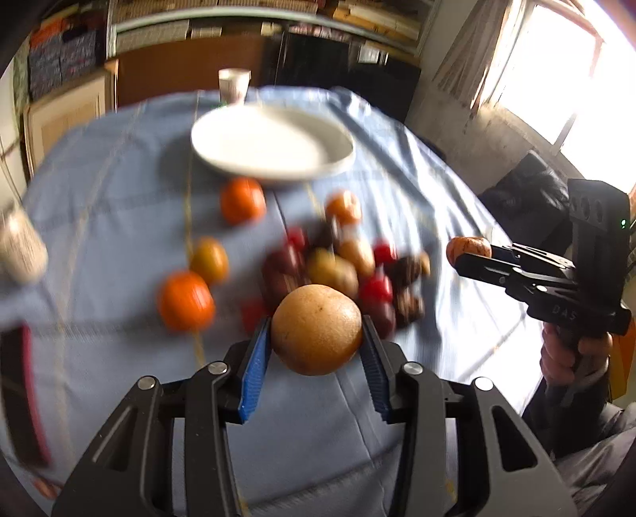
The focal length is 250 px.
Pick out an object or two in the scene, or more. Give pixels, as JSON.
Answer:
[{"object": "dark sleeve", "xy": [572, 421]}]

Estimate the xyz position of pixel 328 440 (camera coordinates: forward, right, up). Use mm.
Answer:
(143, 10, -129)

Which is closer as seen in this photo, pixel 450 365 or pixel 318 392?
pixel 318 392

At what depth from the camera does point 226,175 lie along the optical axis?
0.30 metres

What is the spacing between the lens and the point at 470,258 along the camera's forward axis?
0.516 ft

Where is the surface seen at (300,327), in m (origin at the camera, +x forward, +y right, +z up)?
(0.103, -0.006, -0.028)

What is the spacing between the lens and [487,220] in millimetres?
389

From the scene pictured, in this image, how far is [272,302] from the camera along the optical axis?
0.18 metres

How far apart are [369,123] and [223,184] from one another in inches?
17.46

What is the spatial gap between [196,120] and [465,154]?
5.084ft

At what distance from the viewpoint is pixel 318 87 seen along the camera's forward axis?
113.0cm

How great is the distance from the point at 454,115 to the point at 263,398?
1774 mm

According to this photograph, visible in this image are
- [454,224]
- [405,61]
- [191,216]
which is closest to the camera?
[191,216]

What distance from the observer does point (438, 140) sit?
139.4 cm

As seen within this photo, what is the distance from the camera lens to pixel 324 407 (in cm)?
16.3

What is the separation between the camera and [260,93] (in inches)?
20.65

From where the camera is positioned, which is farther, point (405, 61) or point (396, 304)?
point (405, 61)

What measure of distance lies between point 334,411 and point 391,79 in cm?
173.9
